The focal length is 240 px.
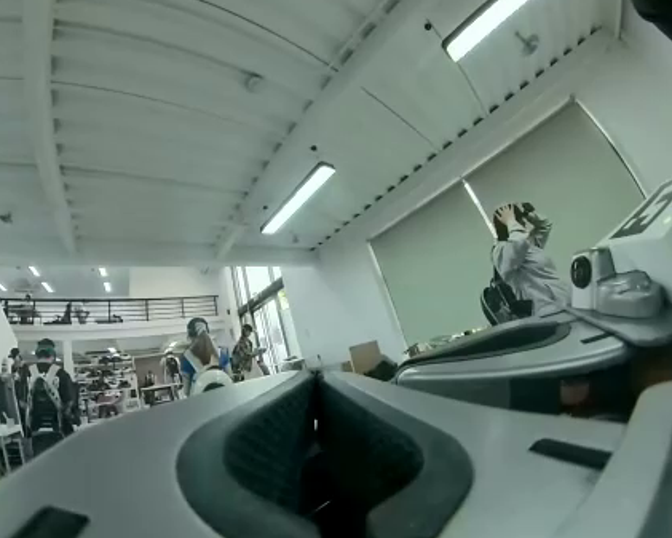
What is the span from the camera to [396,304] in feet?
15.128

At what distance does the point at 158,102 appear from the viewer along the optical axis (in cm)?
144.6

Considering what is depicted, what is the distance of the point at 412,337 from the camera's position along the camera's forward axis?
4.488m

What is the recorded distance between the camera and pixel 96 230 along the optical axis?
7.370ft

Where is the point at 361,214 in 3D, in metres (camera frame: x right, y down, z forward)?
(0.509, -1.064, 4.656)

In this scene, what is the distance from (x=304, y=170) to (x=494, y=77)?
295.7 centimetres

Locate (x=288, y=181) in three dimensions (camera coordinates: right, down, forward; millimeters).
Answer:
(-628, -1172, 3035)

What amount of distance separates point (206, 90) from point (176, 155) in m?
0.779

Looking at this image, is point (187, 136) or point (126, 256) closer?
point (187, 136)

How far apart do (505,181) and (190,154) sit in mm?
4383

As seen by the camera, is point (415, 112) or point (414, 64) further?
point (415, 112)

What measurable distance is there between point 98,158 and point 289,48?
206.7 centimetres

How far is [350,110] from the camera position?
236.0 cm

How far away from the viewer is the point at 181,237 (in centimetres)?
316.1

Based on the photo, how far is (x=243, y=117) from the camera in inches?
77.21

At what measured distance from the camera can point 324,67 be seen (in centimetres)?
180.2

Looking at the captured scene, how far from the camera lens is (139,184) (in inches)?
80.83

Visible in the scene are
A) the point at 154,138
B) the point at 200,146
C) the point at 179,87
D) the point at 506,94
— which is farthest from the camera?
the point at 506,94

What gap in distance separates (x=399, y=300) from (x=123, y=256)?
15.816 feet

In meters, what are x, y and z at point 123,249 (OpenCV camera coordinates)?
(-3.130, -0.253, 2.800)

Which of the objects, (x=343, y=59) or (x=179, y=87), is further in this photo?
(x=343, y=59)

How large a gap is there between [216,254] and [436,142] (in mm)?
4042

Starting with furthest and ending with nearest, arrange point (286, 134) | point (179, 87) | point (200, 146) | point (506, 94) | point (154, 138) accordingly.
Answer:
1. point (506, 94)
2. point (286, 134)
3. point (200, 146)
4. point (154, 138)
5. point (179, 87)
